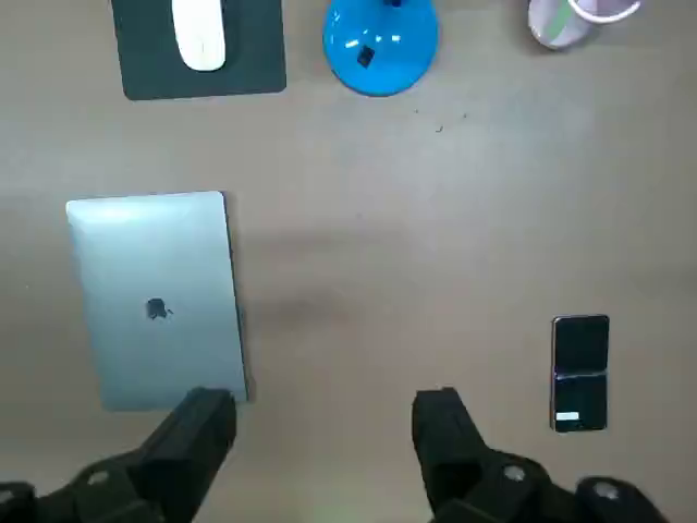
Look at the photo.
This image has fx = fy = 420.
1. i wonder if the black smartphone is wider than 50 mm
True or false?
True
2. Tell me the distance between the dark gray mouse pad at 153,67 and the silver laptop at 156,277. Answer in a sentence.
The vector from the dark gray mouse pad at 153,67 to the silver laptop at 156,277 has a length of 268 mm.
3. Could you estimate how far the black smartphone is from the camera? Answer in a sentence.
The estimated depth of the black smartphone from the camera is 583 mm.
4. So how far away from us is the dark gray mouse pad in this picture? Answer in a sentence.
The image puts the dark gray mouse pad at a depth of 522 mm.
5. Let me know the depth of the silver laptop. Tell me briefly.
The silver laptop sits 565 mm from the camera.
